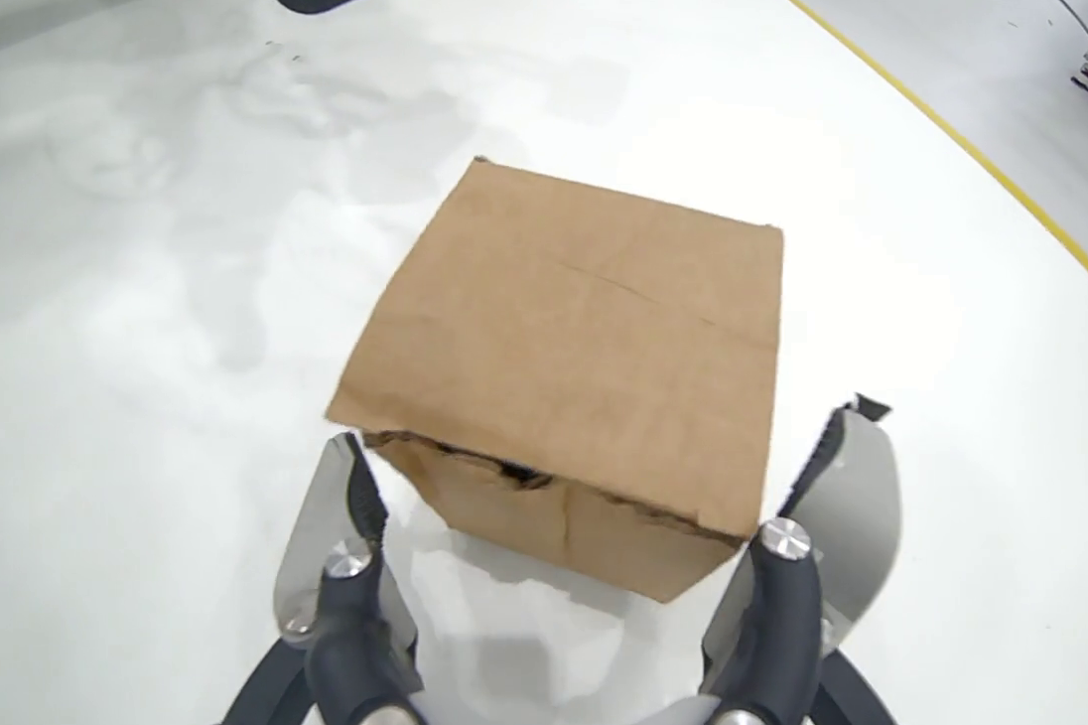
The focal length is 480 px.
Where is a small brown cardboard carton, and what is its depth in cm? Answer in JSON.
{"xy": [583, 312], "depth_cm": 9.3}
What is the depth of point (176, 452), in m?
0.167
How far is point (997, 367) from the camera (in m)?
0.218
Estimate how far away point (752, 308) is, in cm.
9.9
